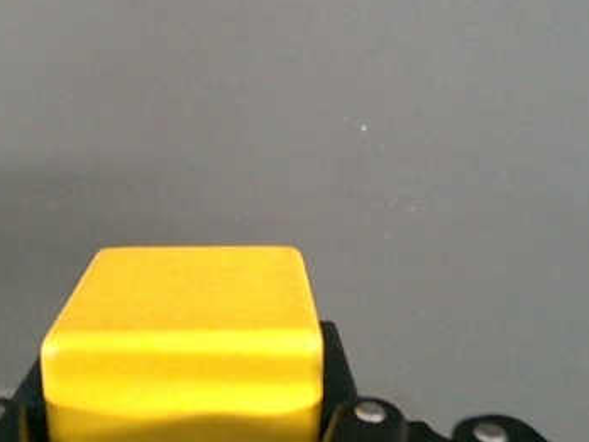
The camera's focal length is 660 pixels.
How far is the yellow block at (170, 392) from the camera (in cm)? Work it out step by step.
Actual span ≈ 4.7 cm
Opposite edges: (44, 392), (320, 392)
Span in the image = 320 - 44 = 276 px
Depth = focal length * actual span / span in the image = 660 * 4.7 / 276 = 11.2 cm
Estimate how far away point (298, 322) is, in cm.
11.3
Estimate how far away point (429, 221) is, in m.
0.579
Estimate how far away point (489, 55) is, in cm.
54.4
